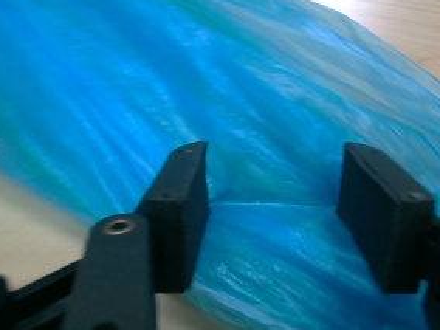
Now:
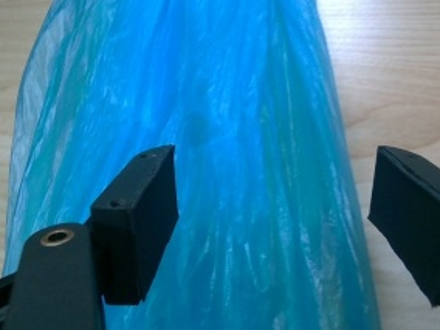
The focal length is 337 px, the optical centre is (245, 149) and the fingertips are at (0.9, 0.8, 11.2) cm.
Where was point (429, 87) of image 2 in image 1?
out of view
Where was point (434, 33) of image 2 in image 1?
out of view
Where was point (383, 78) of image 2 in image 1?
[429, 33]
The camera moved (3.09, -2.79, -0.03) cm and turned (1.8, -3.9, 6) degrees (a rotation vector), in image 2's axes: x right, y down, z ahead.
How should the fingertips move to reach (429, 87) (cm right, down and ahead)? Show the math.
Match in image 1: out of view, so can't triangulate
Depth by eye ~ 15.5 cm
Right of the camera = (x - centre x) * depth / focal length = (429 - 245) * 15.5 / 337 = 8.5 cm
Down from the camera = (y - centre y) * depth / focal length = (87 - 149) * 15.5 / 337 = -2.9 cm
Offset = (right, down, depth) - fingertips = (8.5, -2.9, 15.5) - (0.9, 0.8, 11.2) = (7.6, -3.7, 4.3) cm
If I closed now, would that point be between the fingertips? no
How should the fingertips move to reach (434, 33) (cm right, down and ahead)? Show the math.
Match in image 1: out of view, so can't triangulate
Depth by eye ~ 17.6 cm
Right of the camera = (x - centre x) * depth / focal length = (434 - 245) * 17.6 / 337 = 9.9 cm
Down from the camera = (y - centre y) * depth / focal length = (33 - 149) * 17.6 / 337 = -6.1 cm
Offset = (right, down, depth) - fingertips = (9.9, -6.1, 17.6) - (0.9, 0.8, 11.2) = (9.0, -6.9, 6.4) cm
If I closed now, would that point be between the fingertips? no
